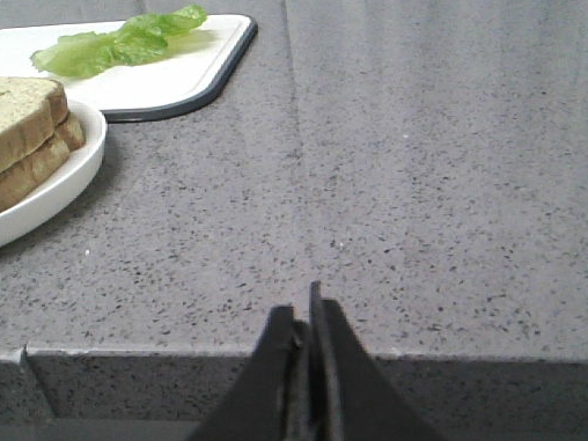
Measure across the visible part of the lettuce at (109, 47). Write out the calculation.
Physical size ≈ 14.4 cm
Opposite edges: (35, 66), (201, 24)
Apparent size = √((201 − 35)² + (66 − 24)²) = 171 px
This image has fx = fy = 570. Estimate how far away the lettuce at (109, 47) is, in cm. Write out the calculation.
Distance = focal length × physical size / apparent size = 570 × 14.4 / 171 = 48.0 cm
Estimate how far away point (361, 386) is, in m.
0.081
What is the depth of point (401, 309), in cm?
21.0
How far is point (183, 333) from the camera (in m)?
0.210
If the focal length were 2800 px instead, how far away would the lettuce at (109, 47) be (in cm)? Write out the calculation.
Distance = focal length × physical size / apparent size = 2800 × 14.4 / 171 = 235.8 cm
